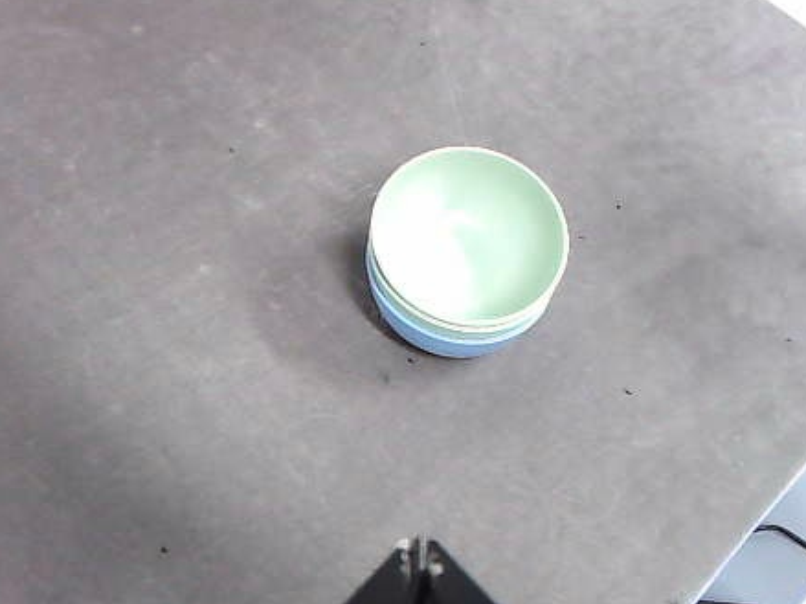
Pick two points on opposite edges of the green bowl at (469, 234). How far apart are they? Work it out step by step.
Real size ≈ 14.6 cm
Edge pixels: (369, 238), (566, 238)
Apparent size = 566 − 369 = 197 px
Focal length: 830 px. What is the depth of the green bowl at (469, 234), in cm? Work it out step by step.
Distance from the camera = focal length × real size / apparent size = 830 × 14.6 / 197 = 61.5 cm
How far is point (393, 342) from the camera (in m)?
0.63
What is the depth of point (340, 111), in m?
0.75
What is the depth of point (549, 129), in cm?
78.3
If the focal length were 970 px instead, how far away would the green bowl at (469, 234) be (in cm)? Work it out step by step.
Distance from the camera = focal length × real size / apparent size = 970 × 14.6 / 197 = 71.9 cm
